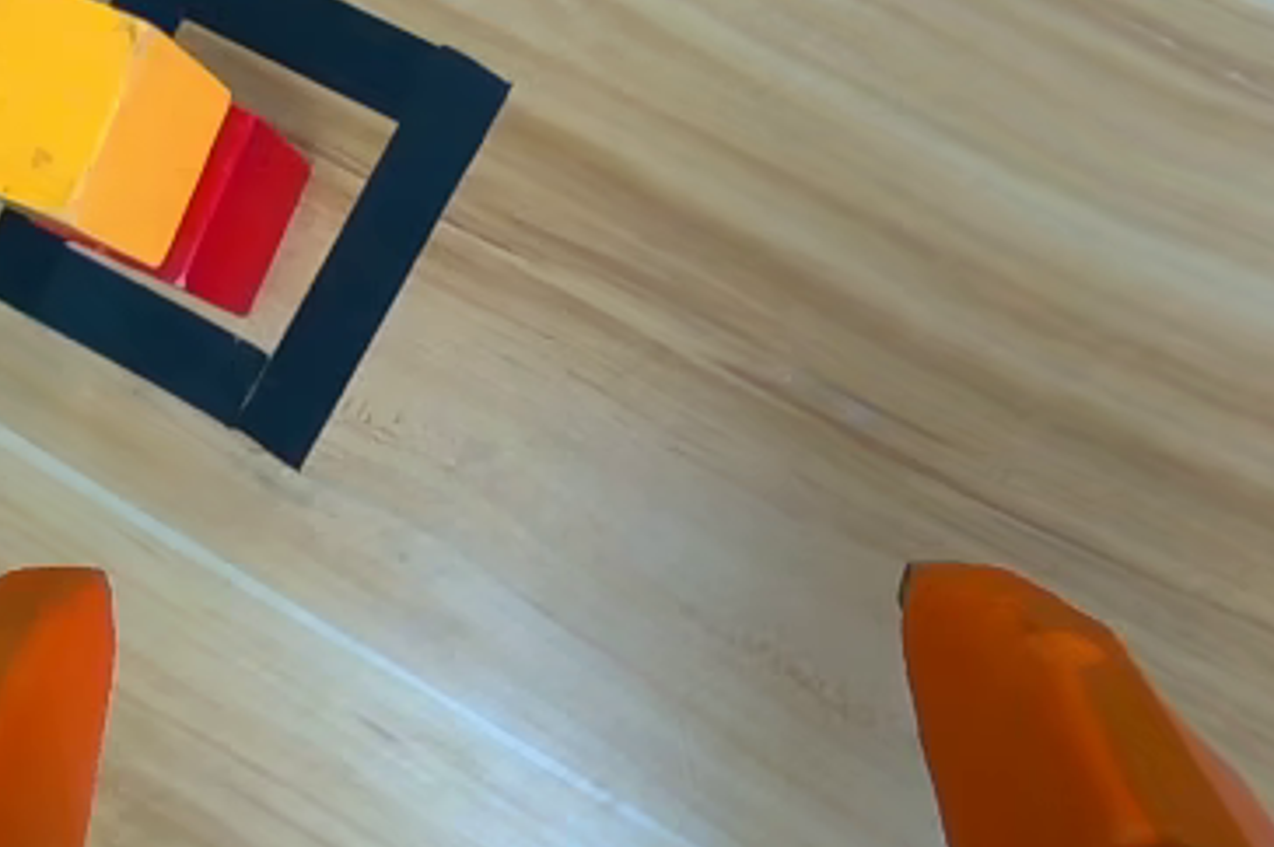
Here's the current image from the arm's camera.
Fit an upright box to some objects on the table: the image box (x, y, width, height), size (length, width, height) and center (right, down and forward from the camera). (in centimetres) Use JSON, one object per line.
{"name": "red cube", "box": [154, 108, 158, 207], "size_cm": [3.9, 0.8, 4.1], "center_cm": [-8.7, -4.5, 30.3]}

